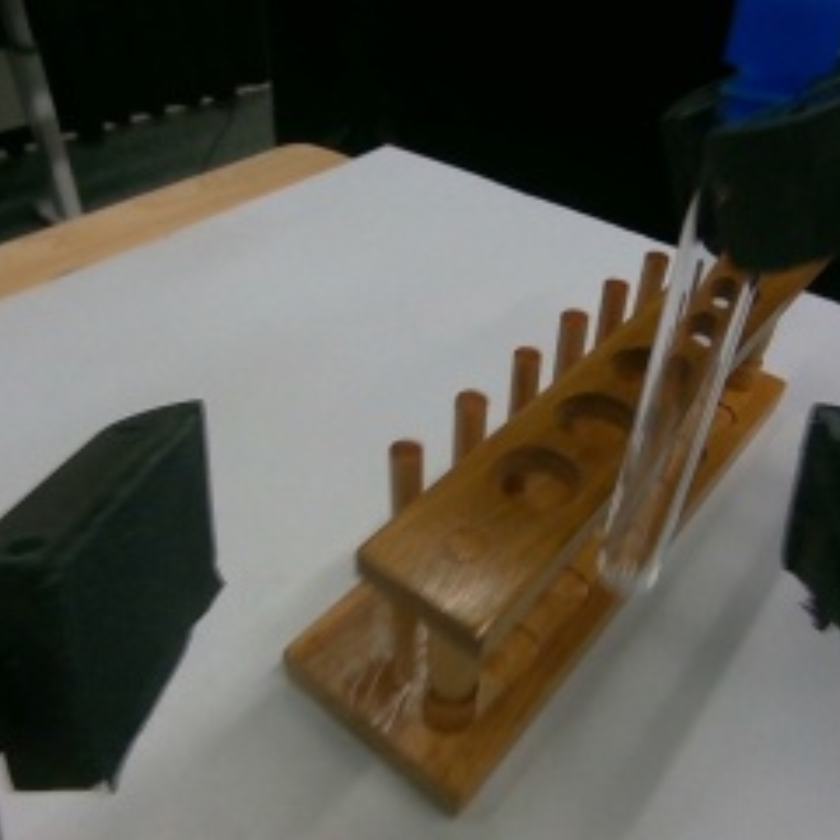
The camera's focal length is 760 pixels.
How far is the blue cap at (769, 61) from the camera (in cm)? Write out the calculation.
Real size ≈ 1.5 cm
Edges: (729, 61), (834, 61)
Size in the image = 834 − 729 = 105 px
Depth = focal length × real size / size in the image = 760 × 1.5 / 105 = 10.9 cm
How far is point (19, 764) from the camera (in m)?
0.073
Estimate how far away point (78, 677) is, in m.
0.069
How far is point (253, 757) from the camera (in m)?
0.216
